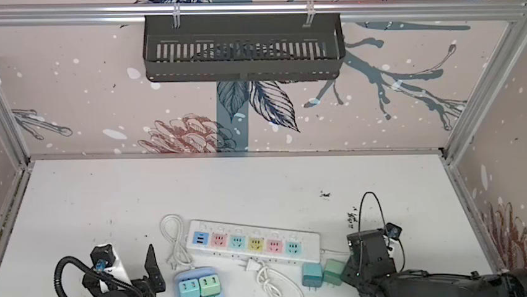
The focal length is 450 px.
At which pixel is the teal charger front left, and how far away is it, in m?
(189, 289), 0.894 m
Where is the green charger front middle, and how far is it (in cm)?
(207, 286), 90.4 cm
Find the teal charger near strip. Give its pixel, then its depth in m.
(313, 275), 0.970 m
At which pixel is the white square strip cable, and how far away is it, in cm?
(279, 288), 96.7 cm
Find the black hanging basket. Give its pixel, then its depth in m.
(182, 48), 1.081 m
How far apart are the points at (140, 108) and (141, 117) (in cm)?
3.2
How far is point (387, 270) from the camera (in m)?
0.784
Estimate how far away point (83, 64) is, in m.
1.073
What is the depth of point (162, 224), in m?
1.081
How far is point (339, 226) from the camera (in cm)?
108.8
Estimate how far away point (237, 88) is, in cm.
113.2
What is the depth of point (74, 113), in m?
1.181
